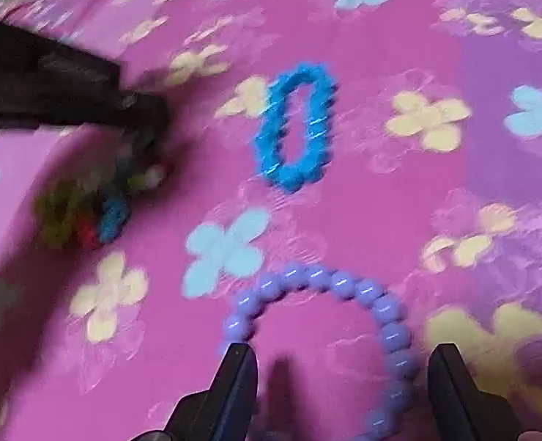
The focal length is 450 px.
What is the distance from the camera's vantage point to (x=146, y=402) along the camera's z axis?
0.147 metres

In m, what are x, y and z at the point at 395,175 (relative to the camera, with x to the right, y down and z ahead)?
(0.048, -0.018, 0.170)

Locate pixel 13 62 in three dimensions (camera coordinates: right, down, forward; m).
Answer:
(-0.081, -0.049, 0.117)

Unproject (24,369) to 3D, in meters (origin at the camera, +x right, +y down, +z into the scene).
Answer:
(-0.115, 0.065, 0.176)

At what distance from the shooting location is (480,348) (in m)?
0.120

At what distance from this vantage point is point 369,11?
0.831 ft

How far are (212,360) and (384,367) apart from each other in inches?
2.30

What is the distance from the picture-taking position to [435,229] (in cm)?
15.0

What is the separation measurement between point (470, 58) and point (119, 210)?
0.608ft

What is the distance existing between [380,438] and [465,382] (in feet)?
0.119

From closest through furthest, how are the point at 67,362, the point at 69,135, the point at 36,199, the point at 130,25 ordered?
the point at 67,362 < the point at 36,199 < the point at 69,135 < the point at 130,25

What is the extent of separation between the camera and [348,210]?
0.167 m

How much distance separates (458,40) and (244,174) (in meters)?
0.133

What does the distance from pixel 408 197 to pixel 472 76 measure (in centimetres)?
7.9

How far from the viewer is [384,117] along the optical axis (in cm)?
19.1

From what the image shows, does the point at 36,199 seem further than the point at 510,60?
Yes

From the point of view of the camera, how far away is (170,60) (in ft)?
0.961

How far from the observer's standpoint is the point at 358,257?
0.154m

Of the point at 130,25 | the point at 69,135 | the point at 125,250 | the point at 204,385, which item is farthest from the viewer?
the point at 130,25

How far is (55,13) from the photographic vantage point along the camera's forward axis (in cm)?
53.6

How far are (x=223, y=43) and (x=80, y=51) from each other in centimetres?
15.7

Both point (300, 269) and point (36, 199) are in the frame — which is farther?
point (36, 199)

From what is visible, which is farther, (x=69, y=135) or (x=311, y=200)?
(x=69, y=135)
